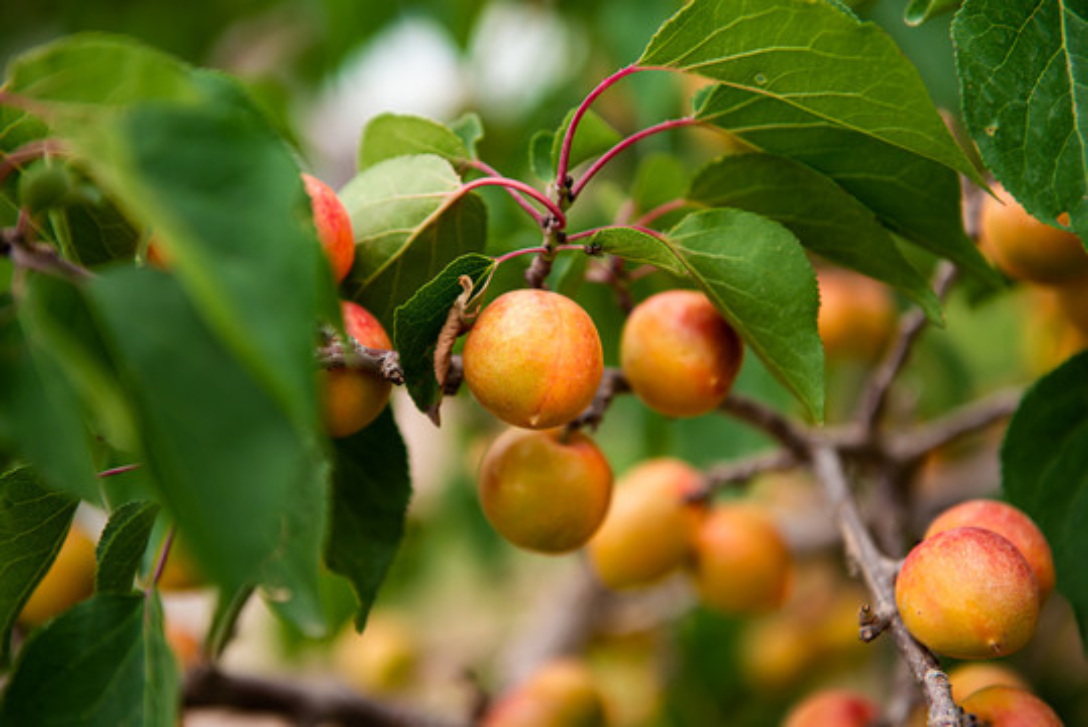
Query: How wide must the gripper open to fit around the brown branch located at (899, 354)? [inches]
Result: 0.3 inches
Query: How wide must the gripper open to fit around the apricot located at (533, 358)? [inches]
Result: 1.3 inches
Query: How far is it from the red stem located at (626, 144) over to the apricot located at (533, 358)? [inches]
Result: 2.8 inches
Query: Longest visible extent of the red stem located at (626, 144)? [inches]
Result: 1.4 inches
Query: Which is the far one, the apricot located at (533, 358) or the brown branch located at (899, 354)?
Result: the brown branch
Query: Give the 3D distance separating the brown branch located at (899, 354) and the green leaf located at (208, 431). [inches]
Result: 11.0 inches
